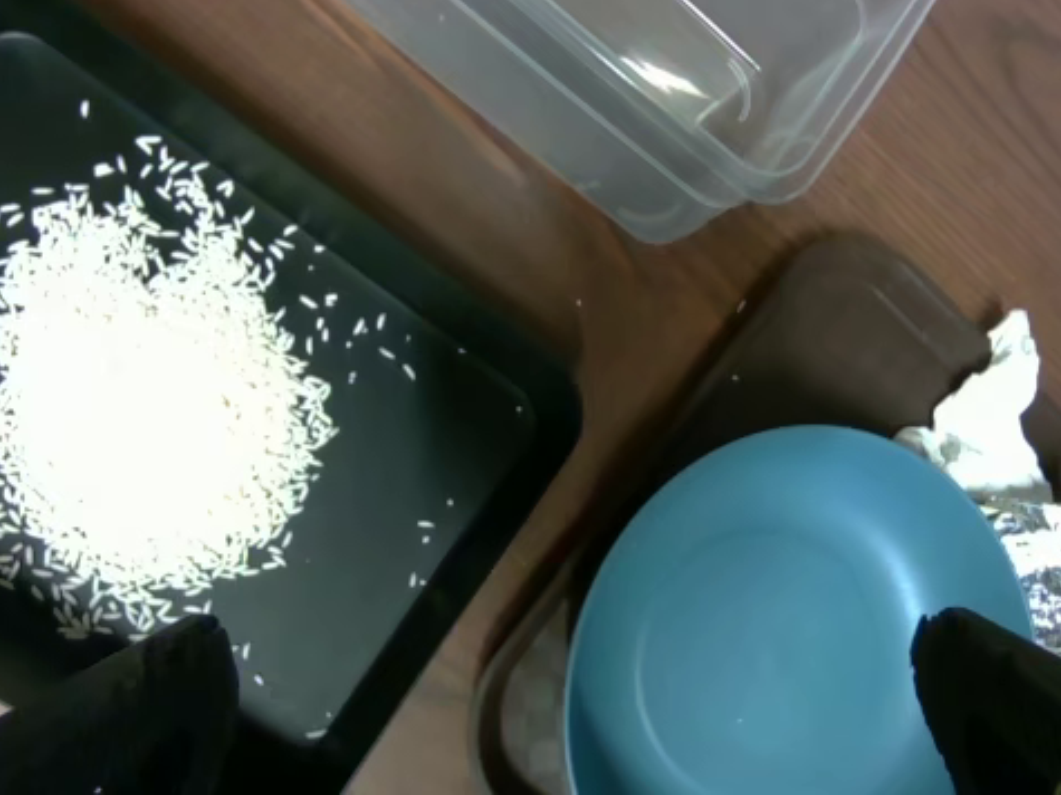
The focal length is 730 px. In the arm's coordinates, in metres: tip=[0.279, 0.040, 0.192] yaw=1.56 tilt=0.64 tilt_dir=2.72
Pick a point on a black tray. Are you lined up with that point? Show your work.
Black tray: at (454, 416)
Spot straight below the gripper: (423, 541)
Offset right in the picture ≈ 0.010 m
Offset up in the picture ≈ 0.049 m
Picture right, in the arm's axes = (cos(yaw), sin(yaw)) = (cos(1.56), sin(1.56)) = (0.011, 1.000)
Picture up, in the arm's axes = (-sin(yaw), cos(yaw)) = (-1.000, 0.011)
Move = offset right * picture right + offset up * picture up = 0.010 * (0.011, 1.000) + 0.049 * (-1.000, 0.011) = (-0.049, 0.011) m
Goal = tip + move = (0.279, 0.040) + (-0.049, 0.011) = (0.230, 0.051) m
Length of the move = sqrt((-0.049)^2 + 0.011^2) = 0.050 m
Lined up (within 0.02 m)? 0.050 >= 0.02, so no
